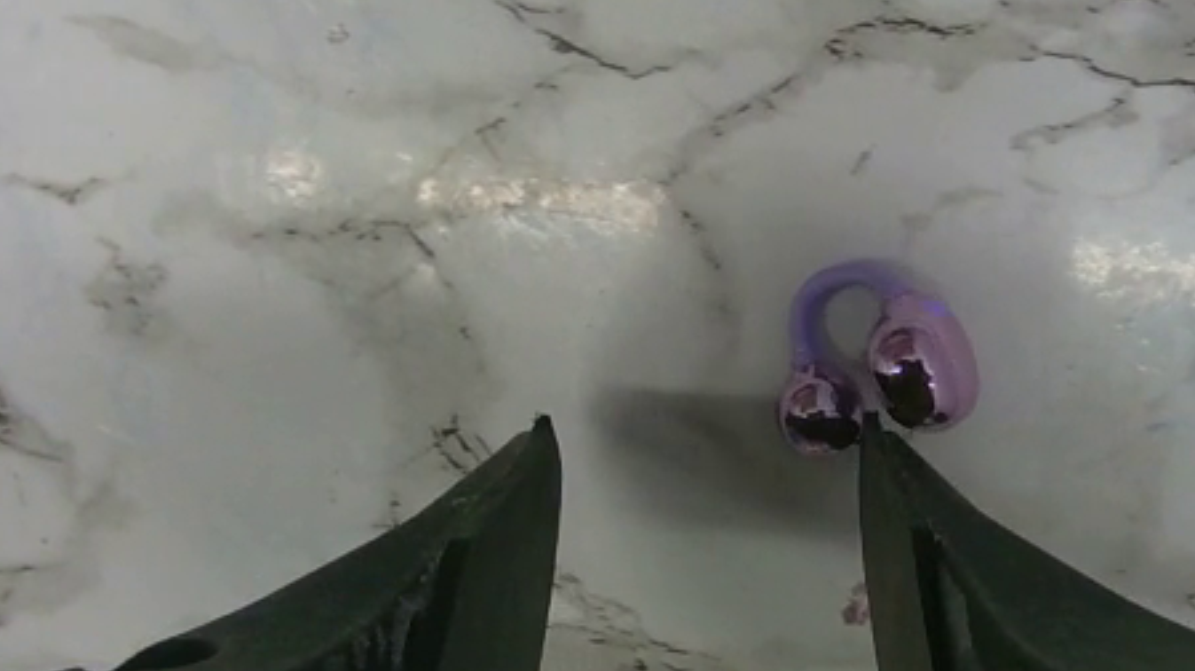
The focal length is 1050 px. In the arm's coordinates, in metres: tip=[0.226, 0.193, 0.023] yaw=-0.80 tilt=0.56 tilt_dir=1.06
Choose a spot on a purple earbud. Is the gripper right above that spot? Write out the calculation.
Purple earbud: at (922, 368)
Spot straight below the gripper: (723, 426)
Error right in the picture ≈ 0.029 m
Error up in the picture ≈ 0.015 m
Picture right, in the arm's axes = (cos(yaw), sin(yaw)) = (cos(-0.80), sin(-0.80)) = (0.697, -0.717)
Picture up, in the arm's axes = (-sin(yaw), cos(yaw)) = (0.717, 0.697)
Move = error right × picture right + error up × picture up = 0.029 × (0.697, -0.717) + 0.015 × (0.717, 0.697) = (0.031, -0.010) m
New position = tip + move = (0.226, 0.193) + (0.031, -0.010) = (0.257, 0.183) m
Distance to move = √(0.031² + (-0.010)²) = 0.033 m
Lined up (within 0.02 m)? 0.033 ≥ 0.02, so no
